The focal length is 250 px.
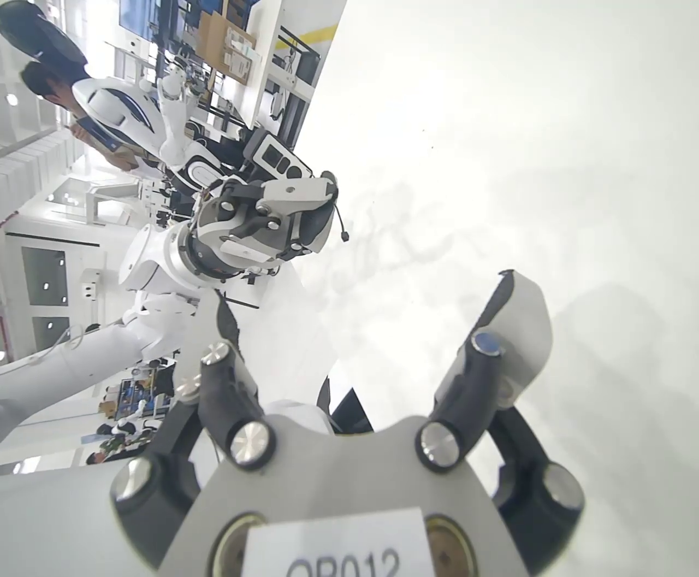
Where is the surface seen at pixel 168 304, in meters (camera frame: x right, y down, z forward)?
(-0.235, 0.040, 0.289)

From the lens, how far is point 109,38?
305.8cm

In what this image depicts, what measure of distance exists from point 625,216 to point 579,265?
0.110 feet

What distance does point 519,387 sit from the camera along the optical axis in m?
0.077

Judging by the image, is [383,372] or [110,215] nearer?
[383,372]

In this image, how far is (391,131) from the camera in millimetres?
295

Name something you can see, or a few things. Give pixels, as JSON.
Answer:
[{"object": "thin black zip tie", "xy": [342, 217]}]

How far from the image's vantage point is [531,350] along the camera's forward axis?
0.079 m

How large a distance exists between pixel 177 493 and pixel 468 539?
7.0cm

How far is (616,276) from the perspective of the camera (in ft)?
0.450

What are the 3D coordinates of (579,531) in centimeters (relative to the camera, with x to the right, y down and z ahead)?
(12.1, 14.7, 13.6)

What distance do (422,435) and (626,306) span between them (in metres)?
0.152

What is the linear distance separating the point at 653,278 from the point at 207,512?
0.664 feet

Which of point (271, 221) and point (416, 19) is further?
point (416, 19)

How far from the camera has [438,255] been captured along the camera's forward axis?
231 millimetres

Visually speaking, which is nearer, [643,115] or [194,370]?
[194,370]

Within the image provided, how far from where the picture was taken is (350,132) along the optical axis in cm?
36.2

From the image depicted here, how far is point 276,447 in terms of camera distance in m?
0.057
